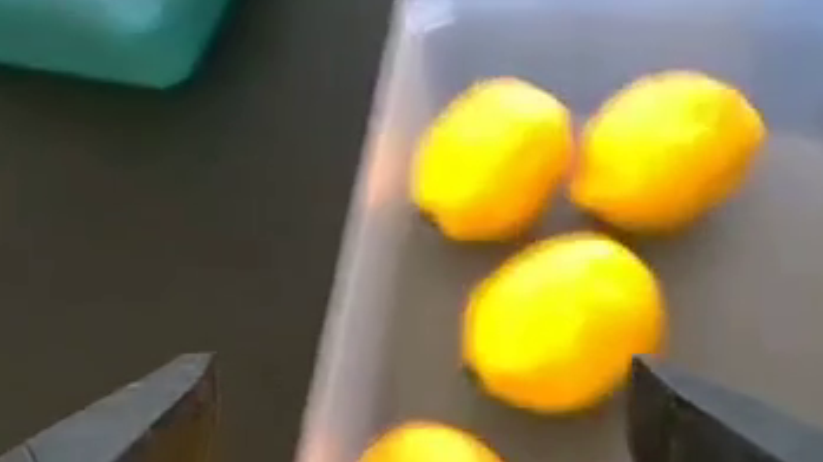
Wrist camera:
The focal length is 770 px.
required jaw opening for the yellow lemon at 494,156: 6.3 centimeters
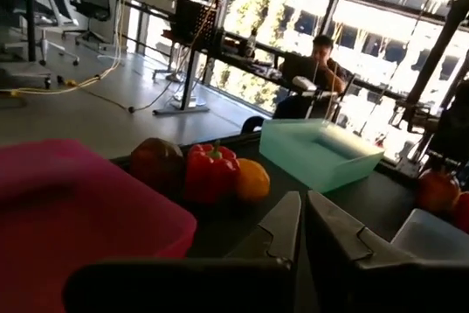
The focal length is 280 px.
required jaw opening for the red pepper at 213,167: 6.3 centimeters
